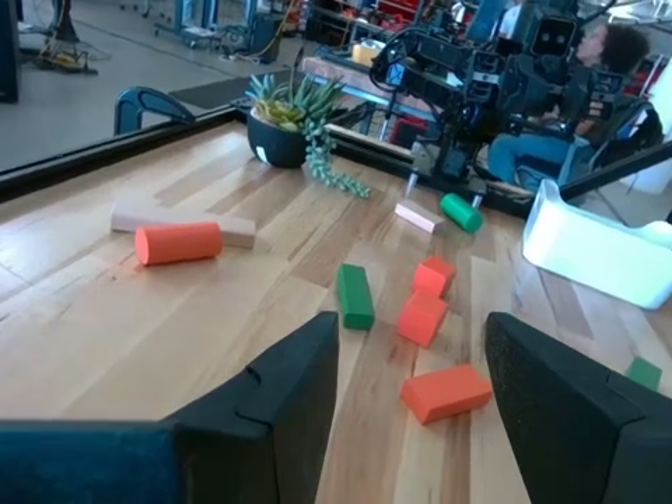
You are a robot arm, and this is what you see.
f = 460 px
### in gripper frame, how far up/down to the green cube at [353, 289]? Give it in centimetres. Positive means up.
-10

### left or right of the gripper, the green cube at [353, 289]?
left

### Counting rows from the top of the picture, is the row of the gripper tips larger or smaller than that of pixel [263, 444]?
smaller

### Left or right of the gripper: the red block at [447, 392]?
right

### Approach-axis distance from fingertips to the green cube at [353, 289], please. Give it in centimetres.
26

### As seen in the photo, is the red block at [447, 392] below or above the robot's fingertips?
below

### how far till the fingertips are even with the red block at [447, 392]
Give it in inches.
6

